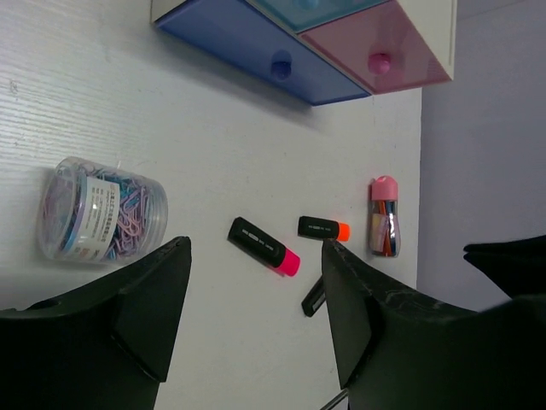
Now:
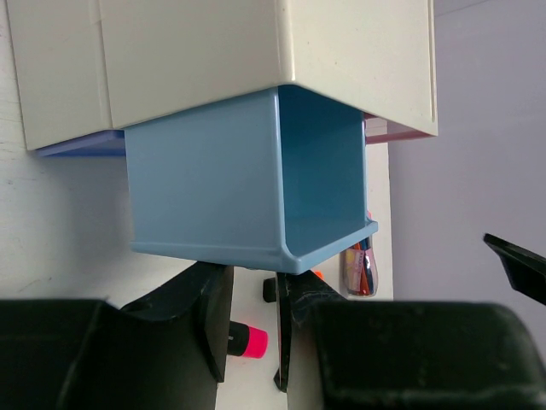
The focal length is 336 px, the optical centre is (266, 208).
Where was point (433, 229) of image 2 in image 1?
[461, 215]
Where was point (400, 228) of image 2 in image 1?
[428, 214]
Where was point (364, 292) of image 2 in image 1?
[387, 254]
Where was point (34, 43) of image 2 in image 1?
out of view
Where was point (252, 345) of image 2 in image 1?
[286, 262]
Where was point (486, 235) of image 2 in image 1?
moved
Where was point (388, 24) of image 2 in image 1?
out of view
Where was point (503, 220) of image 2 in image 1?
[531, 209]
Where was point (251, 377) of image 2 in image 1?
[283, 294]
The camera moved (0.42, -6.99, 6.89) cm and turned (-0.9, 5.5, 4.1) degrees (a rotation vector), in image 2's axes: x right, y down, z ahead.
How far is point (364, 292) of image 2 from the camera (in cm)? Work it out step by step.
Same point in image 1: (387, 254)
Lens distortion: small
With the camera's turn undone = (387, 254) rotated by (0.9, -5.5, -4.1) degrees = (354, 240)
Shift in y = 240 - 292 = -52 px
Pixels from centre = 240 - 208 = 32 px
Depth = (focal length * move down - pixels from centre * move ahead) / shift = (336 * (-6.99) - 32 * 6.89) / (-52) = (-2348.64 - 220.48) / (-52) = -2569.12 / (-52) = 49.4 cm
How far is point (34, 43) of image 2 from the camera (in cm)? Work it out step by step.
Same point in image 1: out of view, so can't triangulate
Depth ≈ 15.3 cm
